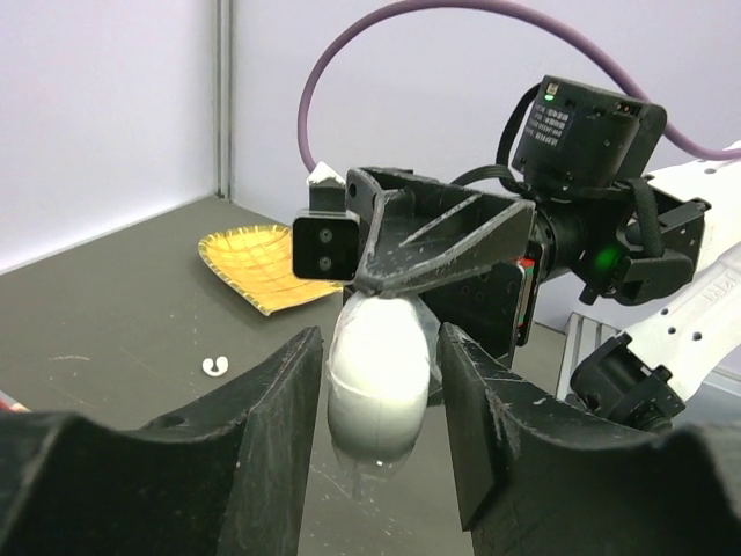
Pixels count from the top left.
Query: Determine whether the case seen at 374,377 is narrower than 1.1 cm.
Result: No
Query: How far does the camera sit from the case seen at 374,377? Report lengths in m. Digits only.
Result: 0.106
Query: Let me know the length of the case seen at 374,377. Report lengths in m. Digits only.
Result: 0.047
